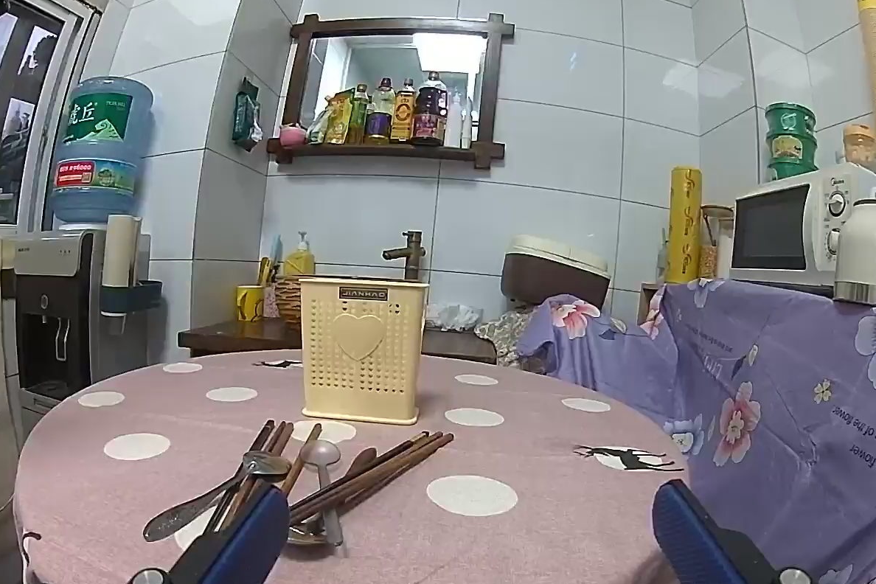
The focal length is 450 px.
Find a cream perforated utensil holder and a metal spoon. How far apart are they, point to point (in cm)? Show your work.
Cream perforated utensil holder: at (360, 327), depth ≈ 47.4 cm
Metal spoon: at (323, 453), depth ≈ 37.1 cm
Offset across the image ≈ 11.5 cm
Depth offset = 47.4 - 37.1 = 10.3 cm
Straight-line distance = √(offset across the image² + depth offset²) = √(11.5² + 10.3²) = 15.4 cm
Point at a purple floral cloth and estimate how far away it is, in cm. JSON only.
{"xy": [807, 457], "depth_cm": 51.7}
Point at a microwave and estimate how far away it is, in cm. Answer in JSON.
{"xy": [790, 220], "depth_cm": 75.9}
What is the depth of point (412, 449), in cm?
40.8
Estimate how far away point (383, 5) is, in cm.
123.5
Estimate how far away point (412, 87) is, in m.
1.272
